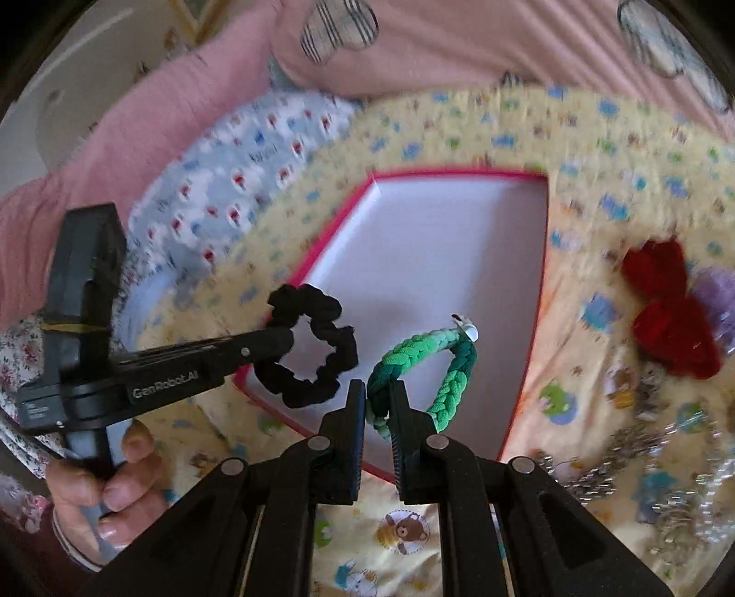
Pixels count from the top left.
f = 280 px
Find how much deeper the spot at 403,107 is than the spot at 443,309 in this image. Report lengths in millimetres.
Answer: It's 186 mm deeper.
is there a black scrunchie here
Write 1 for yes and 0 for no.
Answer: 1
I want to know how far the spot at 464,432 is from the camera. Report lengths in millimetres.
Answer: That's 151 mm.
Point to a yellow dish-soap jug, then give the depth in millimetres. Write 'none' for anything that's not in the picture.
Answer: none
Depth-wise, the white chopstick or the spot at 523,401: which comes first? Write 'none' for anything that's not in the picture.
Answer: none
